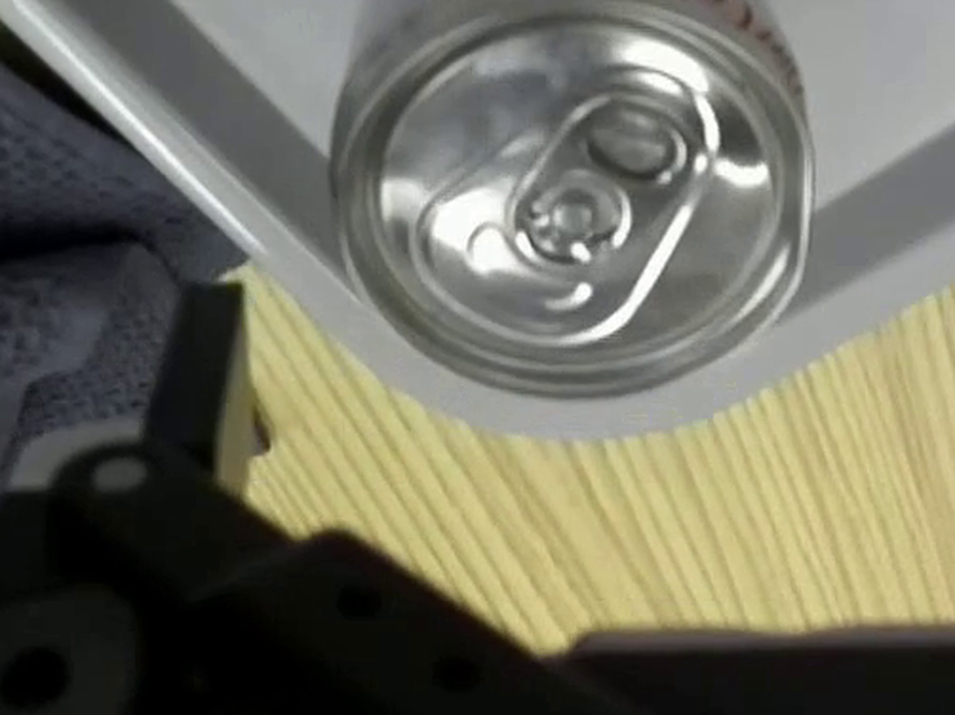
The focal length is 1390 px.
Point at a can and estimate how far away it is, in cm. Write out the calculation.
Pixel: (571, 145)
Edges: (339, 103), (784, 45)
Apparent size = sqrt((784 - 339)^2 + (103 - 45)^2) = 449 px
True size ≈ 4.9 cm
Depth = focal length * true size / apparent size = 1390 * 4.9 / 449 = 15.2 cm
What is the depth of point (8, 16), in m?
0.248
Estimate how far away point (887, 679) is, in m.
0.089
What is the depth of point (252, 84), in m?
0.269
